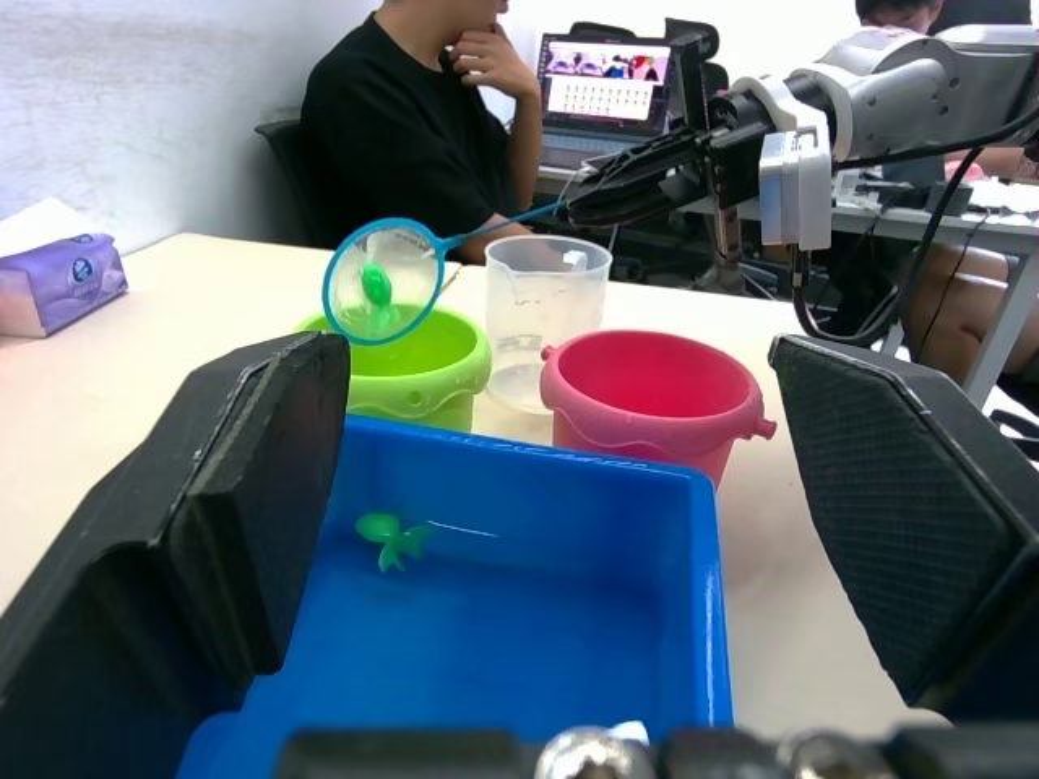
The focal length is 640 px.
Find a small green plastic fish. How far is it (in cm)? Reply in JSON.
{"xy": [380, 528], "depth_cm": 30.3}
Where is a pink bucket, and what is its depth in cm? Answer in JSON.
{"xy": [629, 393], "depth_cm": 38.1}
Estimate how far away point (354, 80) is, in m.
0.891
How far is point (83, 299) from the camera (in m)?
0.578
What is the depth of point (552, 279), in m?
0.402
